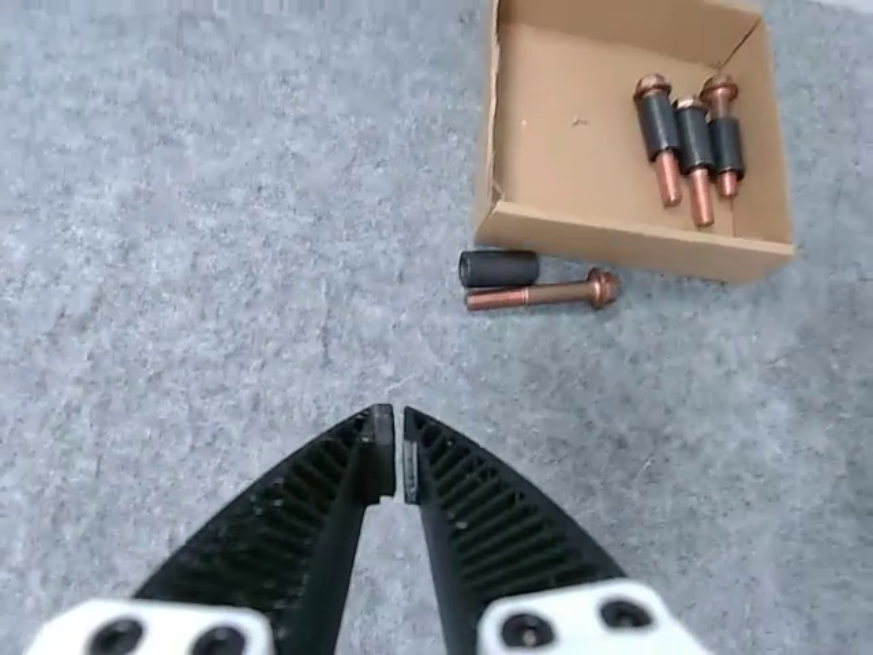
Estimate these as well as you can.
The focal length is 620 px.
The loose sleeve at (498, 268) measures 18 millimetres across.
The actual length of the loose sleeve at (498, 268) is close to 39 millimetres.
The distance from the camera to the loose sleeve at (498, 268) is 296 millimetres.
